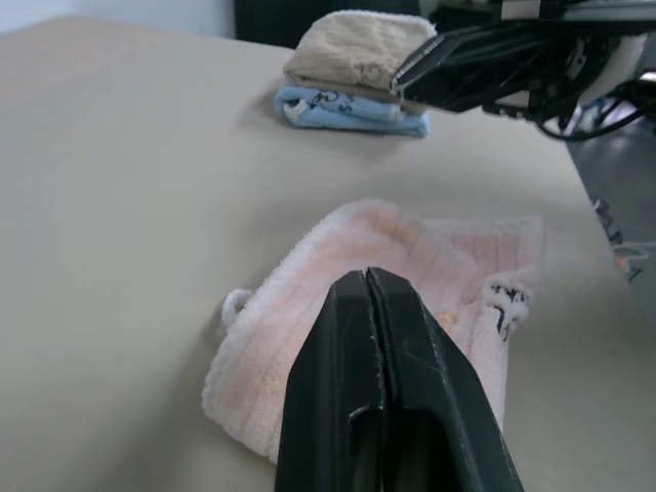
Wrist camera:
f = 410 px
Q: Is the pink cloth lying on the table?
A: Yes, it is.
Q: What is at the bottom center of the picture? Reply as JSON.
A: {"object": "black gripper"}
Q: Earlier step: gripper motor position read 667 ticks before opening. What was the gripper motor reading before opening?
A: The gripper motor position read 667 ticks.
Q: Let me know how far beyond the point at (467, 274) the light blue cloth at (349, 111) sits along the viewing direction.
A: roughly 8 inches
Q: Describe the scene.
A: A crumpled pink cloth lies on a pale table beneath a black gripper. Farther back, a beige cloth and a blue cloth are folded and stacked, with another black robotic gripper reaching in from the upper right.
